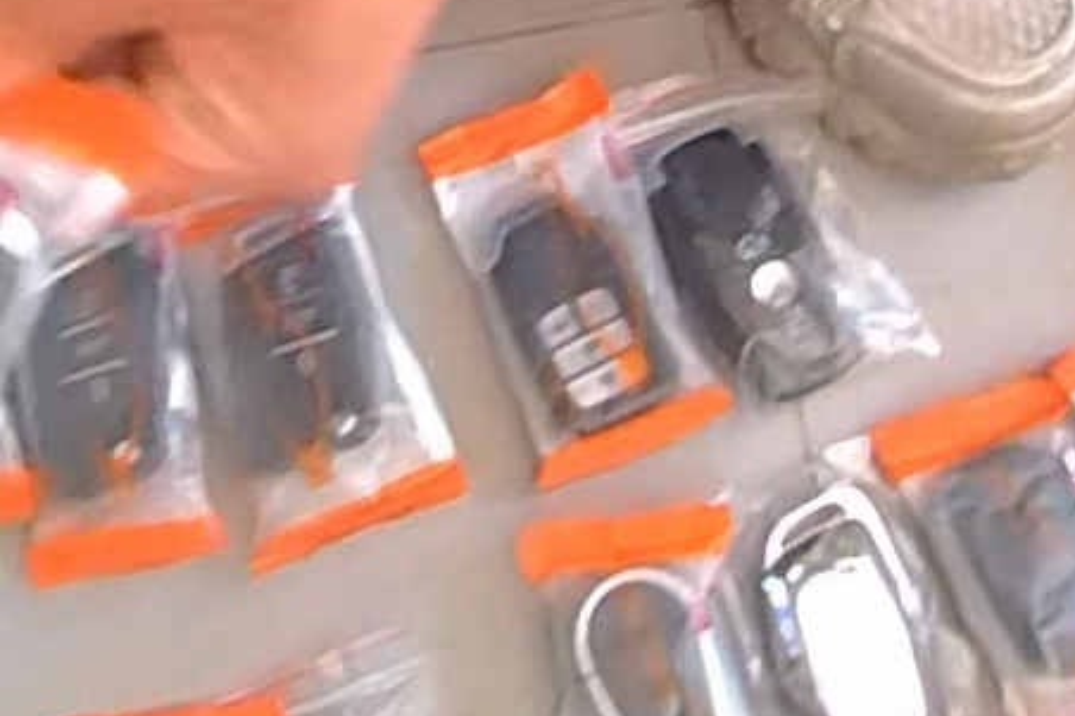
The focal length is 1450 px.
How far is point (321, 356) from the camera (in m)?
0.364
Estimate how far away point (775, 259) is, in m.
0.386
